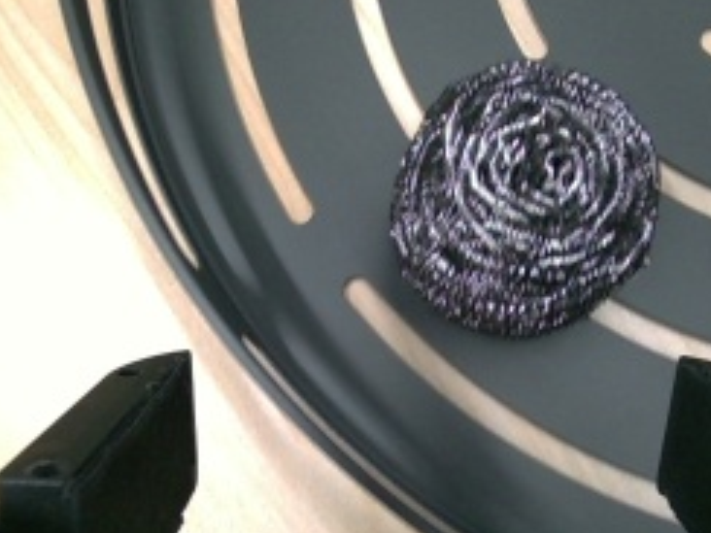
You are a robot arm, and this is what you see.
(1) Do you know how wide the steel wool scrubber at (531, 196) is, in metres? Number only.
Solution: 0.057
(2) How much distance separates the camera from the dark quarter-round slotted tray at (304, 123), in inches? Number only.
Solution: 7.0
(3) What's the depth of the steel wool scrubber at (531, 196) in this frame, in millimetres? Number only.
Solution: 134
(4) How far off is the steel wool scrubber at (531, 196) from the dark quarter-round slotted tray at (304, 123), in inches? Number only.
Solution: 3.0
